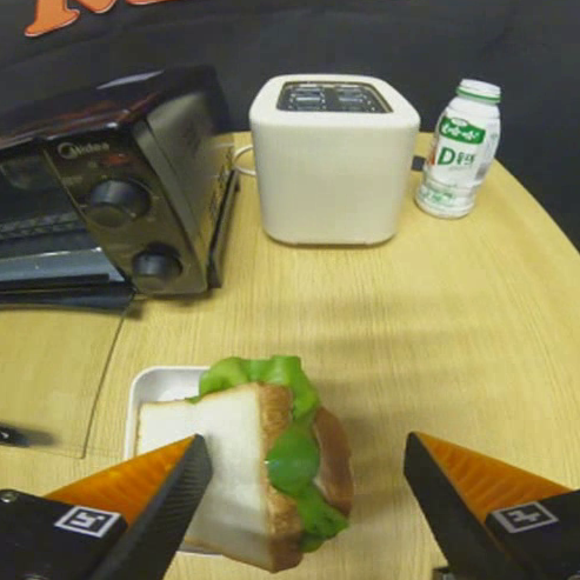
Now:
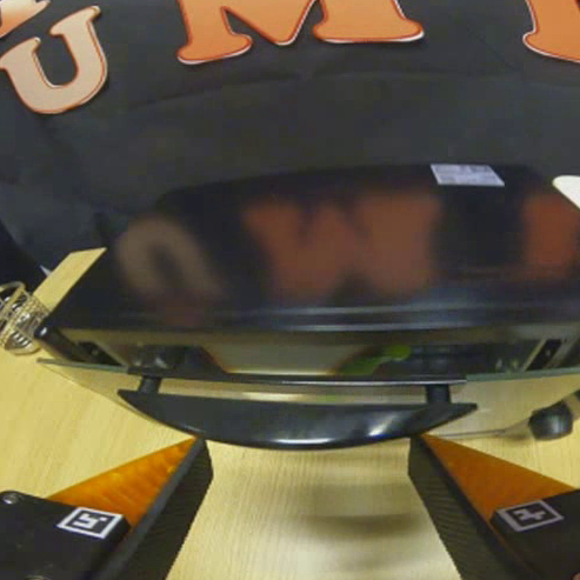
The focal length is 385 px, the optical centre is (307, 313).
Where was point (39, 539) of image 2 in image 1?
on the gripper
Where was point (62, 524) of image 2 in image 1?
on the gripper
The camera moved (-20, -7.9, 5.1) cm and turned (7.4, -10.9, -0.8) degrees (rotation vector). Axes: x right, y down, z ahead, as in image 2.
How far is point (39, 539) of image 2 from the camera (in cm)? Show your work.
Match in image 1: it moves with the camera, so can't triangulate
Depth ≈ 5.5 cm
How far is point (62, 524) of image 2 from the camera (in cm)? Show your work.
Match in image 1: it moves with the camera, so can't triangulate
Depth ≈ 6.4 cm
